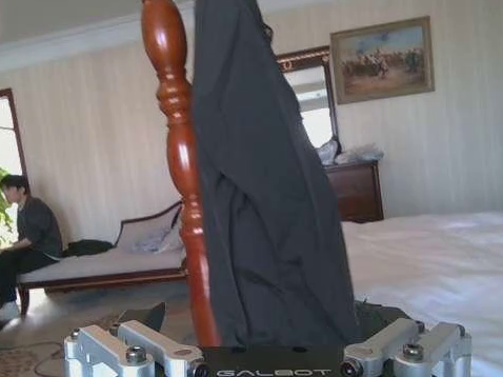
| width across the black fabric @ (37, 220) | 43 centimeters |
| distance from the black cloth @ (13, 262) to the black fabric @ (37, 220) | 39 centimeters |
